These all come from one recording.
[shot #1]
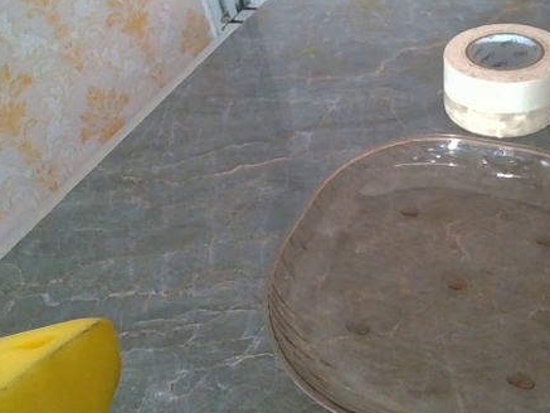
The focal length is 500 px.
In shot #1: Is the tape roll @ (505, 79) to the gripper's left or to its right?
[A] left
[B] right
B
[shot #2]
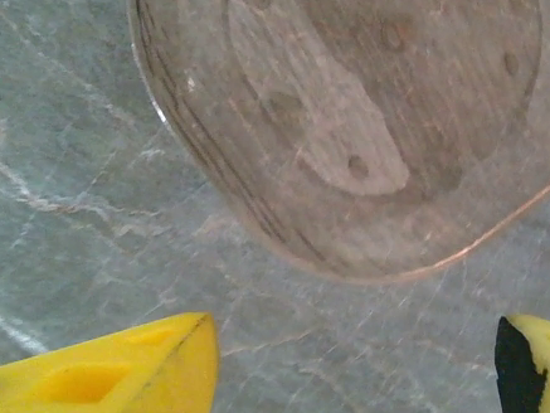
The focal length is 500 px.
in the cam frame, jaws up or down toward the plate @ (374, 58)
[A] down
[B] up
B
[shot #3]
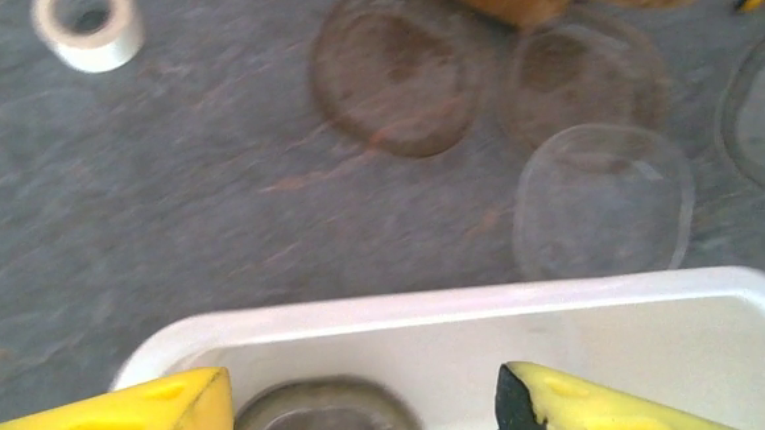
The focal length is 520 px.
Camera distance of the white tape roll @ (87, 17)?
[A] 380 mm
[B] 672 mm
A
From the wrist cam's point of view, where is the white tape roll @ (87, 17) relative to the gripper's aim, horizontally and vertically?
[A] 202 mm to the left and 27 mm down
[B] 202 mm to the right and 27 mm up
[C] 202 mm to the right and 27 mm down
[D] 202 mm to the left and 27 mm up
D
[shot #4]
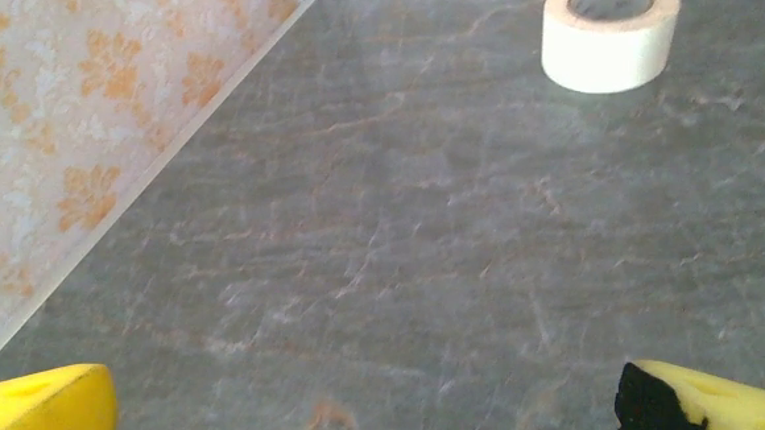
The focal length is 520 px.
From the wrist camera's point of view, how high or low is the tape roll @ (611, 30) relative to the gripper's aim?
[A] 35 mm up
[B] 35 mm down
A
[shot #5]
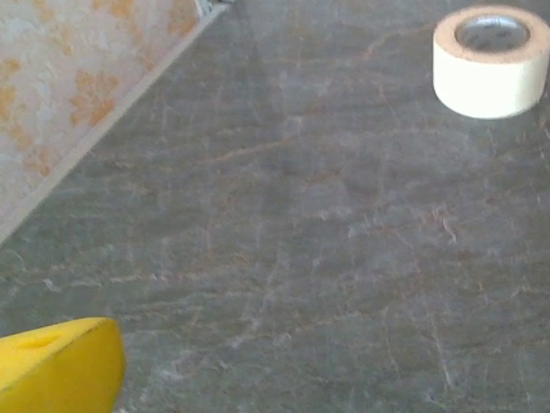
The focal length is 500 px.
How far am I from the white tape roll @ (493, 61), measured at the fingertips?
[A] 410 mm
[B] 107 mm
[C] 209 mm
C
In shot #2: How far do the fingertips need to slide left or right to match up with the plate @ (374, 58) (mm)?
6 mm to the right.
